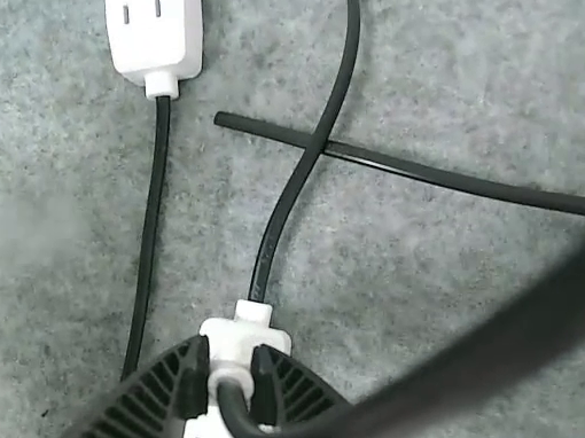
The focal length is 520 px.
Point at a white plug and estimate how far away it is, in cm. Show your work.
Position in the image: (155, 34)
Opposite edges: (111, 49), (202, 49)
Size in pixels = 202 − 111 = 91 px
Actual size ≈ 3.0 cm
Depth = focal length × actual size ÷ size in pixels = 520 × 3.0 ÷ 91 = 17.1 cm
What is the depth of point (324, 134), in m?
0.171
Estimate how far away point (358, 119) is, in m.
0.174
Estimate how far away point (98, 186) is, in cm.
19.9
